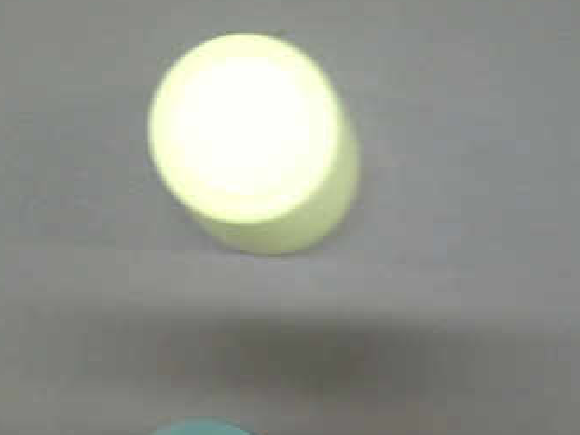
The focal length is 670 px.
| estimated 3D distance, the spot at pixel column 147, row 21 to the spot at pixel column 532, row 7 | 158 mm |
| estimated 3D distance, the spot at pixel column 453, row 354 to the spot at pixel column 90, row 194 | 166 mm |
| estimated 3D distance, the spot at pixel column 423, row 71 to the spot at pixel column 434, row 104 | 14 mm |
| the spot at pixel column 423, row 71 distance to camera | 281 mm |
| the spot at pixel column 434, row 104 observed depth | 280 mm |
| the spot at pixel column 532, row 7 distance from lens | 280 mm |
| the spot at pixel column 90, row 194 z distance from camera | 285 mm |
